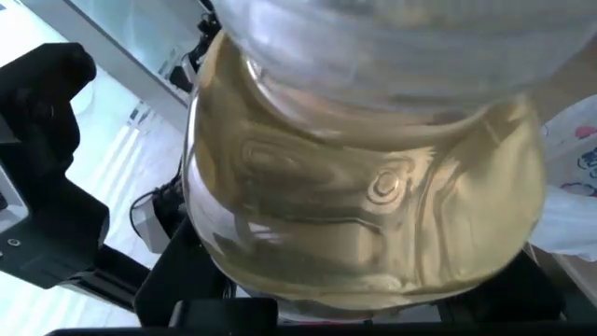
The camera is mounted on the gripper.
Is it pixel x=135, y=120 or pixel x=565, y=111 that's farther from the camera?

pixel x=135, y=120

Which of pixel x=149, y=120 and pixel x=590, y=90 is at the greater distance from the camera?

pixel x=149, y=120

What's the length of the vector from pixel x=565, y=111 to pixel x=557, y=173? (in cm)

14.2

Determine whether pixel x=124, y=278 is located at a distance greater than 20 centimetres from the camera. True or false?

True.

